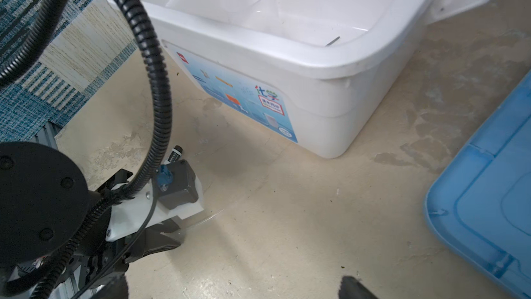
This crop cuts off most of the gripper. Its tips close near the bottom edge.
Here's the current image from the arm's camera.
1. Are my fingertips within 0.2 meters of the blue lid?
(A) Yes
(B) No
B
